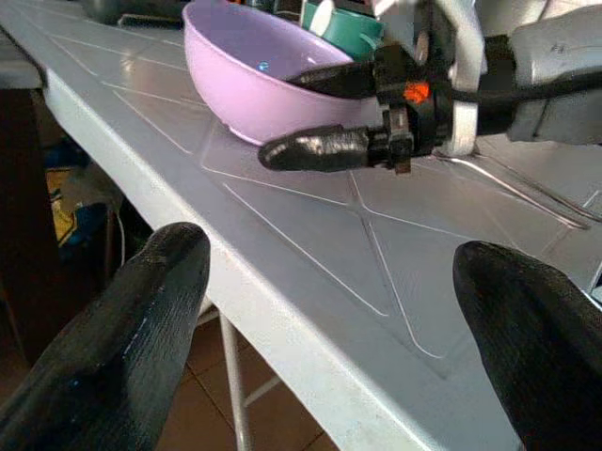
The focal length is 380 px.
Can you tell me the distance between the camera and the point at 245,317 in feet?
0.661

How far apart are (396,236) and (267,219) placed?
3.15 inches

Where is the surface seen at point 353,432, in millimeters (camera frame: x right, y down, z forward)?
(21, 89, 164)

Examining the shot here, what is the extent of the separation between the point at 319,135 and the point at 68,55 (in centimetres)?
31.0

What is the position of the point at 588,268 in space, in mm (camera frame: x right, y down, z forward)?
(201, 30, 267)

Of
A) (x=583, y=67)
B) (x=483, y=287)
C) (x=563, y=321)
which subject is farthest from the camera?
(x=583, y=67)

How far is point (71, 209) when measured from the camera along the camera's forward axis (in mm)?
764

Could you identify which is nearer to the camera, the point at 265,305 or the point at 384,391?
the point at 384,391

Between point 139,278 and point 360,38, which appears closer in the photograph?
point 139,278

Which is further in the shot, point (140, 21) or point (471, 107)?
point (140, 21)

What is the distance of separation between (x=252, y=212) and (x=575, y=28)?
0.185m

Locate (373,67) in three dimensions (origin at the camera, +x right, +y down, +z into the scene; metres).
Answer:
(0.038, -0.086, 0.206)

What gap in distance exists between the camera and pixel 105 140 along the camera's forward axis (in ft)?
0.919

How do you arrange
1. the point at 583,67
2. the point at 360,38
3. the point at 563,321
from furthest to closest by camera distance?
the point at 360,38 > the point at 583,67 > the point at 563,321

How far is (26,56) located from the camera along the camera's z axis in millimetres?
362

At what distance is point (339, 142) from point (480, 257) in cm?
13.4

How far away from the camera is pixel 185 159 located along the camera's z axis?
0.255 metres

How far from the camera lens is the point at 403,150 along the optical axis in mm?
202

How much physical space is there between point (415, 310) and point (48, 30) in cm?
48.7

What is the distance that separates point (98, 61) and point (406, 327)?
0.385 metres

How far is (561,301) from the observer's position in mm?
69

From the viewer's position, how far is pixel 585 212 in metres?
0.348

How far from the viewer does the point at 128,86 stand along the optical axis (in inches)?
13.33
